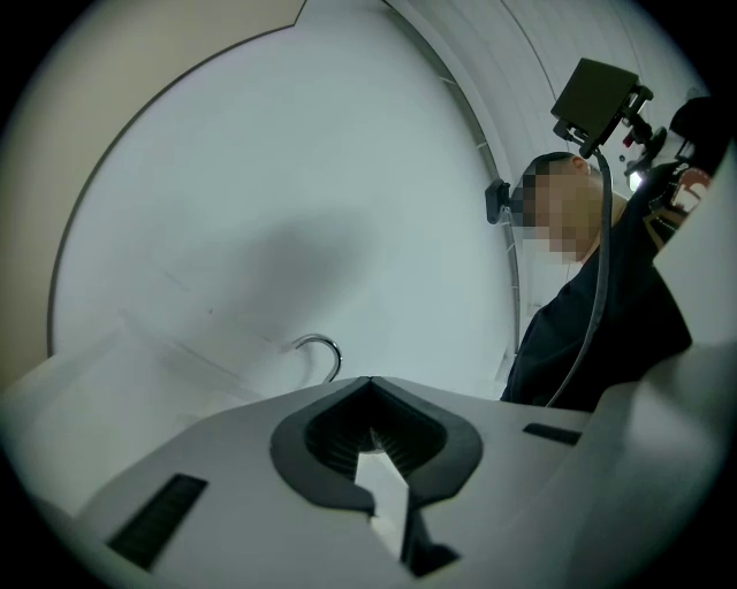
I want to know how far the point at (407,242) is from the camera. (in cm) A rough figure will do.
63 cm
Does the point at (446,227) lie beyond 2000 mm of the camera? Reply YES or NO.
NO
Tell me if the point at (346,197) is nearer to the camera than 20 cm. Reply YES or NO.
NO
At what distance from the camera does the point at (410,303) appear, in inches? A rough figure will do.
27 in
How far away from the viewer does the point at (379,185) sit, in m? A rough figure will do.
0.52 m
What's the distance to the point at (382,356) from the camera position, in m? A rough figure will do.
0.63 m
